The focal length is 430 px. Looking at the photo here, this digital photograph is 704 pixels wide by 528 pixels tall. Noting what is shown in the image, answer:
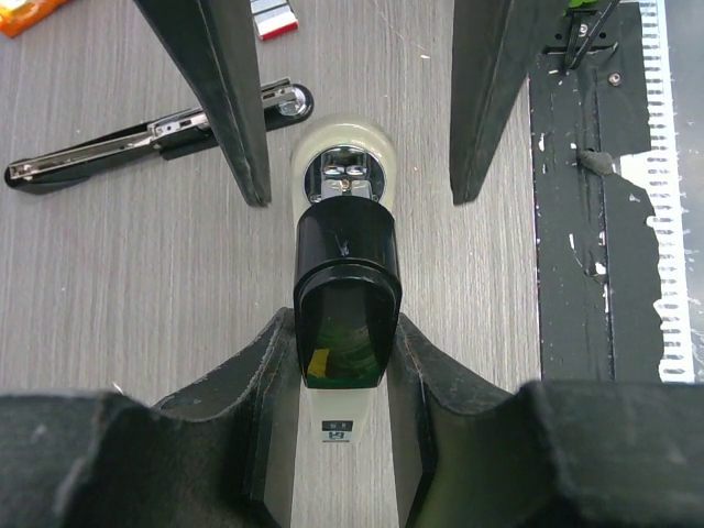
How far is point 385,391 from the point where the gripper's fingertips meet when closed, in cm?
24.7

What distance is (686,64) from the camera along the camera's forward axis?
0.397 metres

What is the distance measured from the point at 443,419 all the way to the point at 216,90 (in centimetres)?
9.0

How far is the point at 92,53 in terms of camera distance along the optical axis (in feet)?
1.404

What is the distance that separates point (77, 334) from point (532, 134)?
1.510 ft

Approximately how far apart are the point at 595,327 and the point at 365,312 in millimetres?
340

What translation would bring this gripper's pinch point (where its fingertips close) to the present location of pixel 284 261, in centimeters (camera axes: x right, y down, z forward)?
(-5.9, -2.3, 24.5)

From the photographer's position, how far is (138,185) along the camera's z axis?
40.9cm

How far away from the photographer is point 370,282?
0.101 meters

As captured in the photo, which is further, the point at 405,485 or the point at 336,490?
the point at 336,490

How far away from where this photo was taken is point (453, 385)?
8.2cm

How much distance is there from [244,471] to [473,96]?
10.1 centimetres

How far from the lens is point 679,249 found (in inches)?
14.79

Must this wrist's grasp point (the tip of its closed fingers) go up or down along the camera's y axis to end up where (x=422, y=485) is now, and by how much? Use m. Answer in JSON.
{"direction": "down", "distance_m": 0.021}

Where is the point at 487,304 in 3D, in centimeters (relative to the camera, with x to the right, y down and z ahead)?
(11.9, 3.3, 38.2)

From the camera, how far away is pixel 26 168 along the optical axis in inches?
15.28

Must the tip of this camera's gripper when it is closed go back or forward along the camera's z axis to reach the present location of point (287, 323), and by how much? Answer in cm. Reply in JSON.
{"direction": "back", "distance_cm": 2.4}

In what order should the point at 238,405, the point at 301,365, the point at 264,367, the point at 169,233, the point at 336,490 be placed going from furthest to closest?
the point at 169,233 > the point at 336,490 > the point at 301,365 > the point at 264,367 > the point at 238,405

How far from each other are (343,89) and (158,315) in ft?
0.895

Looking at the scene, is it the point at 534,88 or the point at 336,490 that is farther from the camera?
the point at 534,88

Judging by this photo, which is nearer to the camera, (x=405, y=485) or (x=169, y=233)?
(x=405, y=485)

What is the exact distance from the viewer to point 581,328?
375mm

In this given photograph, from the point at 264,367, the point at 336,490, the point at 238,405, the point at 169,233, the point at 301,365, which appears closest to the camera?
the point at 238,405

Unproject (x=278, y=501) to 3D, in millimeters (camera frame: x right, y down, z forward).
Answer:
(-17, 53, 97)

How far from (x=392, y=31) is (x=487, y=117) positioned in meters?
0.359

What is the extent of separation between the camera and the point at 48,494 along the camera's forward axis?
0.095 feet

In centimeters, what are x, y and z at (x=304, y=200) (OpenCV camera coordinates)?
(-1.7, -2.3, 15.4)
